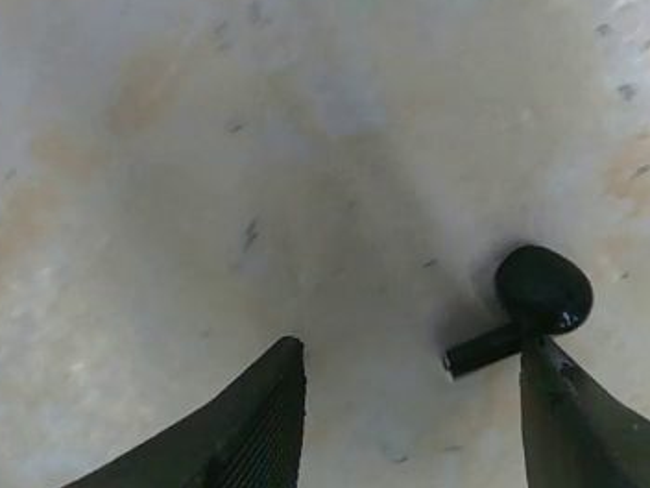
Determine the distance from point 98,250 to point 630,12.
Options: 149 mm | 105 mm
105 mm
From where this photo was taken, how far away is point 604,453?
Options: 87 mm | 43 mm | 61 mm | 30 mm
87 mm
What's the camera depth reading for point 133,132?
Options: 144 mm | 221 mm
144 mm
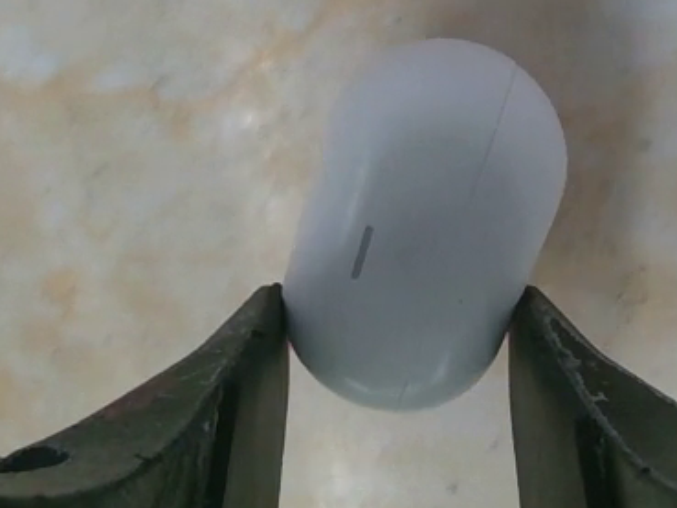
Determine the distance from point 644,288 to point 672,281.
5 mm
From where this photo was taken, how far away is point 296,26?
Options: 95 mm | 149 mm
149 mm
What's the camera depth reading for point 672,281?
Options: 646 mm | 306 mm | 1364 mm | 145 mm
145 mm
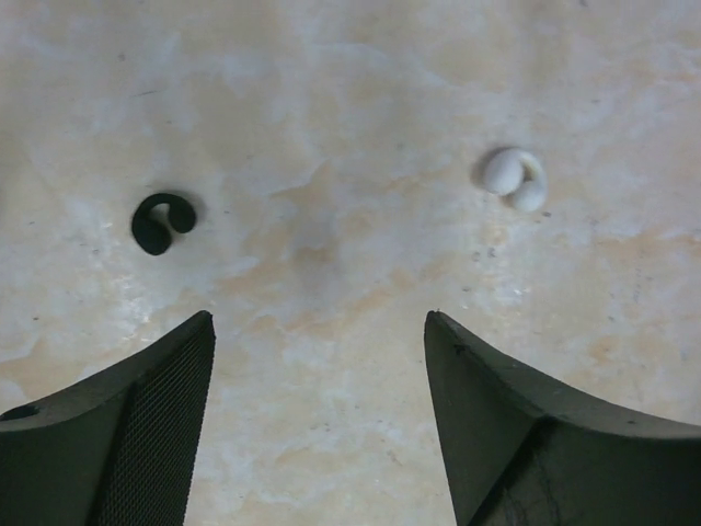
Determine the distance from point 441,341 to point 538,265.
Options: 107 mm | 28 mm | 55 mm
107 mm
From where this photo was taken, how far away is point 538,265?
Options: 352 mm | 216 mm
216 mm
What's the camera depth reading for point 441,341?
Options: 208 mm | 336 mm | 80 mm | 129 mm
129 mm
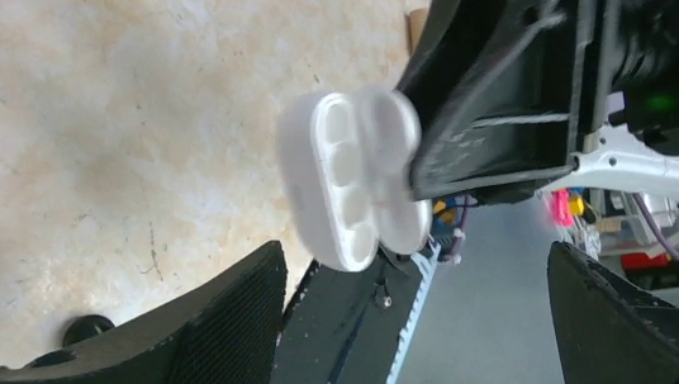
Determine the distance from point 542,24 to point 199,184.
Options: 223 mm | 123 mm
223 mm
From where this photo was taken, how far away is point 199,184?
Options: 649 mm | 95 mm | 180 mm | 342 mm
342 mm
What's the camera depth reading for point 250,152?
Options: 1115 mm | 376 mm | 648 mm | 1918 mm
376 mm
